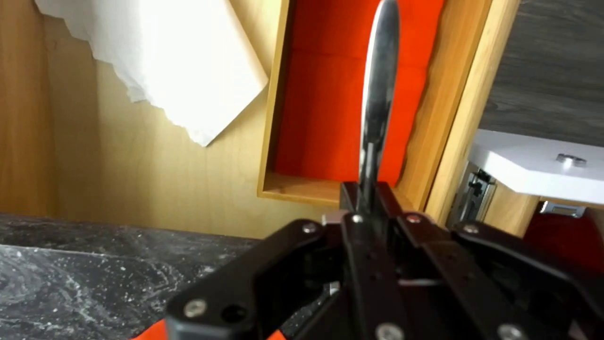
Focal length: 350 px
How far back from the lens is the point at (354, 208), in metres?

approximately 0.142 m

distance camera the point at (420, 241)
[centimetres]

approximately 11.2 cm

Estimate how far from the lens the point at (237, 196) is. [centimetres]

approximately 36.9 cm

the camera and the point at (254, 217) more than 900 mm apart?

no

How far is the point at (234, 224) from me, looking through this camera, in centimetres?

approximately 38.1 cm

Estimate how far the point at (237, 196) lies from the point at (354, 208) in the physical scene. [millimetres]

approximately 246 mm

